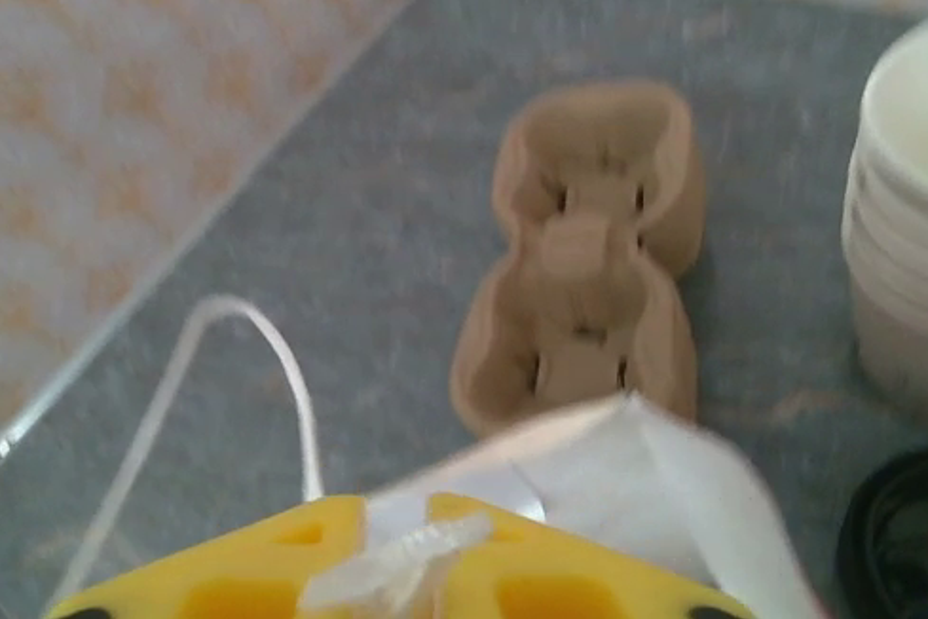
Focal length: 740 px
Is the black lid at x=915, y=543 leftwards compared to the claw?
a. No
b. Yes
a

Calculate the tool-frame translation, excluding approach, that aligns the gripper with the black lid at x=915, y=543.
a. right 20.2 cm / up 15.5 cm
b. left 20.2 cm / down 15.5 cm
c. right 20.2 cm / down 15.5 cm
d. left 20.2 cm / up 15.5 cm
c

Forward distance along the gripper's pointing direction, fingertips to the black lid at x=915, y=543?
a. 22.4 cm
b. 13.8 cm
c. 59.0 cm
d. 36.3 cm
b

